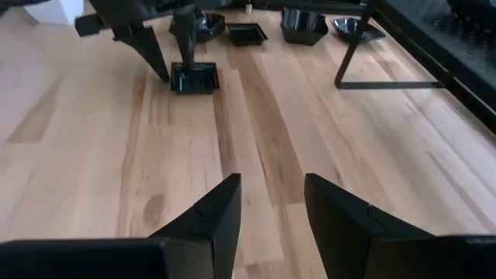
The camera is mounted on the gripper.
Input: How big is the sideways gap from the hand to the small square plate at (246, 34), and which way?
[A] right by 2 cm [B] left by 2 cm
Output: [B] left by 2 cm
Input: Based on the hand-eye camera, up or down to aim at the small square plate at (246, 34)?
[A] down [B] up
Output: [B] up
Input: Forward distance along the tool axis, fingertips to the small square plate at (246, 34)?
[A] 24 cm [B] 39 cm
Output: [B] 39 cm
